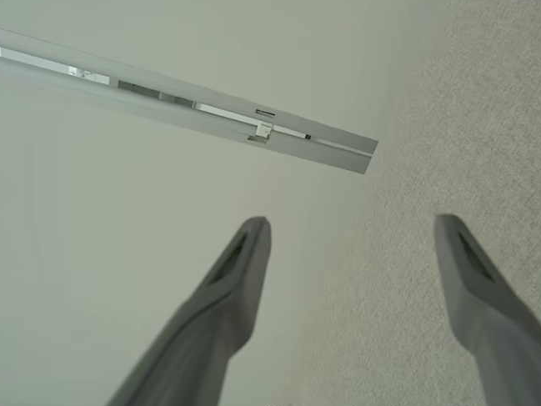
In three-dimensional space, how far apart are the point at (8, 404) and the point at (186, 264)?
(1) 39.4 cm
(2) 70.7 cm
2
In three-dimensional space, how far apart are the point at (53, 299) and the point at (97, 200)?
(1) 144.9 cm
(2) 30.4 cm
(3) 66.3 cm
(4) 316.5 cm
2
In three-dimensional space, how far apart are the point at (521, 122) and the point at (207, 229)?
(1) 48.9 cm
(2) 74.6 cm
2
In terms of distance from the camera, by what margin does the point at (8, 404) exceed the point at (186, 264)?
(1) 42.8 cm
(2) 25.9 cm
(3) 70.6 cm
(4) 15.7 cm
2
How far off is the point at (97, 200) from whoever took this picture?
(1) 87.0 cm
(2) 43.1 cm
1
